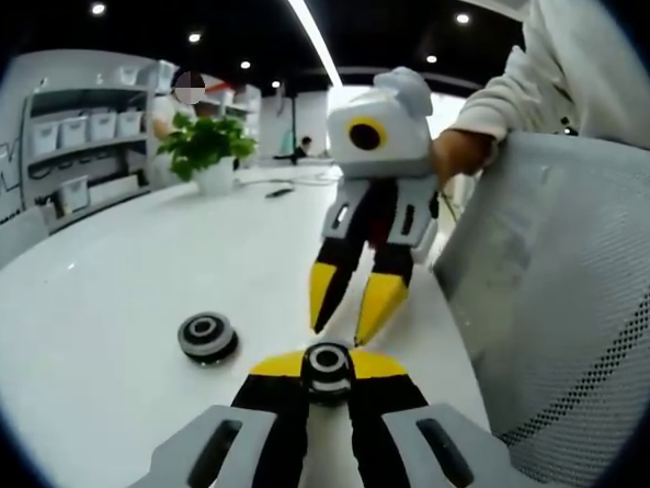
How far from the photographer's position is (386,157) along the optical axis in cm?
15.6

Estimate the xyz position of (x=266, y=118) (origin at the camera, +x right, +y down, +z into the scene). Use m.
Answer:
(-1.295, -2.794, 4.564)

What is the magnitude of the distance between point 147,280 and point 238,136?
24.37 inches

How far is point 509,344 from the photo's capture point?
0.430 feet

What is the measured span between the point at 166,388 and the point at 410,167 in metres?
0.231

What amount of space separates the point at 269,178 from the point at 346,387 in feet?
3.558

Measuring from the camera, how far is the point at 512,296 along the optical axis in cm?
15.4

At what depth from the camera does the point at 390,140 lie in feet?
0.474

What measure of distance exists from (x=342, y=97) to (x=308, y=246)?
17.471 feet

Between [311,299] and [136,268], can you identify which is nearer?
[311,299]

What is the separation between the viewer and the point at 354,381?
0.272 ft

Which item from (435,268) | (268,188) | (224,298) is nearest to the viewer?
(224,298)

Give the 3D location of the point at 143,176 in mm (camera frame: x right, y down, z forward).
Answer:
(-2180, -816, 2078)

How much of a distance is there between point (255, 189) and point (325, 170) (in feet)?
2.170

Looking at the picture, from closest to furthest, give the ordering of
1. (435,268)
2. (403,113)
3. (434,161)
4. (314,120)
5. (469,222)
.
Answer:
(403,113) < (434,161) < (469,222) < (435,268) < (314,120)

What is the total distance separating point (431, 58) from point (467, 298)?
3.944 metres

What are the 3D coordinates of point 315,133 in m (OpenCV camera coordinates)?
(-0.218, -2.475, 4.797)

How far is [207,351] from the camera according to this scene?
12.3 cm

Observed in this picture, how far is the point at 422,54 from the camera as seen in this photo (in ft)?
9.228

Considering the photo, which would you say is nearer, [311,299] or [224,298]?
[311,299]

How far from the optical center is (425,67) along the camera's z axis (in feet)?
10.412

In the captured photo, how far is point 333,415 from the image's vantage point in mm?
103

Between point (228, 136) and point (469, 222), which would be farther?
point (228, 136)
